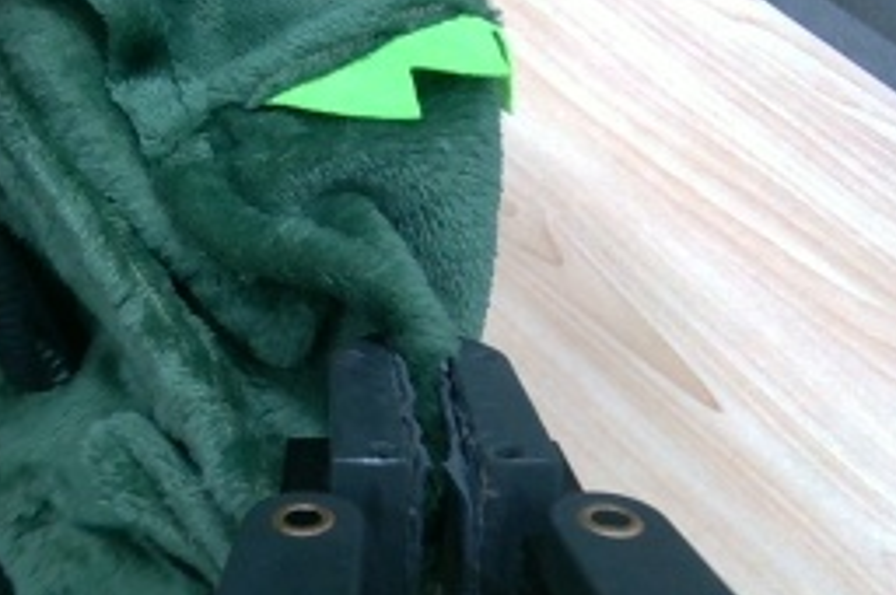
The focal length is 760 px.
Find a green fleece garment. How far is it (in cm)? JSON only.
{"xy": [253, 232], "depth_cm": 9.8}
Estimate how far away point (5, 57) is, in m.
0.137
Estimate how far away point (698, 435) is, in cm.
24.5
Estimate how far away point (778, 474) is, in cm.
24.1
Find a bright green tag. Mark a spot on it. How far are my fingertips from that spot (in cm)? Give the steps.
Where the fingertips would meet: at (409, 393), depth ≈ 11.2 cm
Bright green tag: at (460, 47), depth ≈ 10.6 cm
Ahead = object depth − fingertip depth = 10.6 − 11.2 = -0.6 cm
Right of the fingertips ≈ 0.7 cm
Down from the fingertips ≈ -4.9 cm
Total distance = √(ahead² + right² + down²) = √((-0.6)² + 0.7² + (-4.9)²) = 5.0 cm
